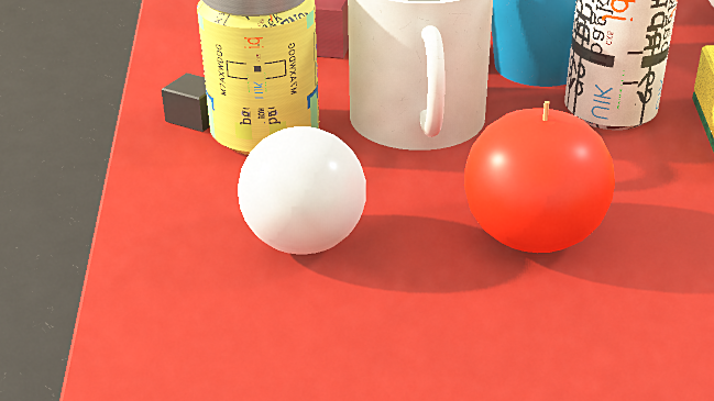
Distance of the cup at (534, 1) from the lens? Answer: 64.3 centimeters
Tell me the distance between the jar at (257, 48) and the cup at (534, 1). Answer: 19.5 centimeters
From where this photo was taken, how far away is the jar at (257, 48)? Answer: 56.5 centimeters
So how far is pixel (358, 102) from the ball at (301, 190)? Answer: 15.4 centimeters
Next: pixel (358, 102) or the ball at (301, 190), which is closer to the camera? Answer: the ball at (301, 190)
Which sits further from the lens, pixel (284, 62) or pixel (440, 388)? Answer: pixel (284, 62)
